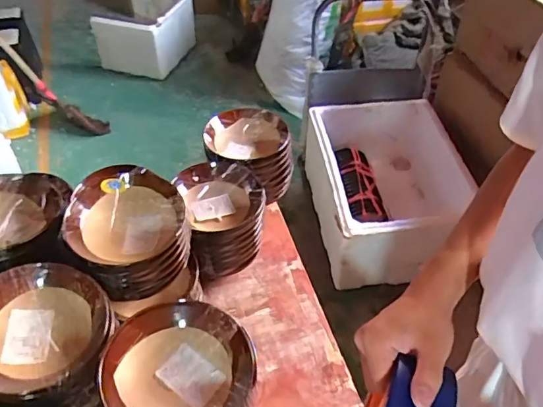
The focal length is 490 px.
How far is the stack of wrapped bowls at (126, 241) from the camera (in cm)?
68.7
